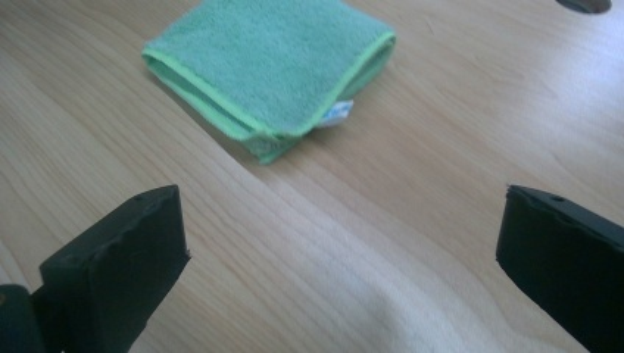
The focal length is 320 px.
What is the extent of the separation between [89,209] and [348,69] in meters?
0.165

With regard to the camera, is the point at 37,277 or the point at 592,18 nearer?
the point at 37,277

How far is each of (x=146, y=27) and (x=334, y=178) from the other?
0.192m

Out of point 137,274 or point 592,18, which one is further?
point 592,18

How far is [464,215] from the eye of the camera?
0.176m

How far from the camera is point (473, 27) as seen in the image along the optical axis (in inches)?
10.03

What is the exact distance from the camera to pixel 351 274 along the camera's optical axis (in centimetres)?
15.9

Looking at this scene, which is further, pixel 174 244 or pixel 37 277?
pixel 37 277

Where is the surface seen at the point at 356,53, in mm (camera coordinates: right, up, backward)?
(28, 75, -194)

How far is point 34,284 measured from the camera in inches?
6.00

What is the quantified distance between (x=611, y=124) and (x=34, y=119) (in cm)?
37.3

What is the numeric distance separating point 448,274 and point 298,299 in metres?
0.076

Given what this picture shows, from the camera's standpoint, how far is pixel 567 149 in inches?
7.85

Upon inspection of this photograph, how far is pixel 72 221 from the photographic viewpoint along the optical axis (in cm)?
16.8

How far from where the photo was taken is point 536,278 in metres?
0.078

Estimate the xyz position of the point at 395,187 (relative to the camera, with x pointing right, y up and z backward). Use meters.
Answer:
(0.048, -0.006, -0.183)

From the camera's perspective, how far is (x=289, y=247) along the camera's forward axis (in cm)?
16.5
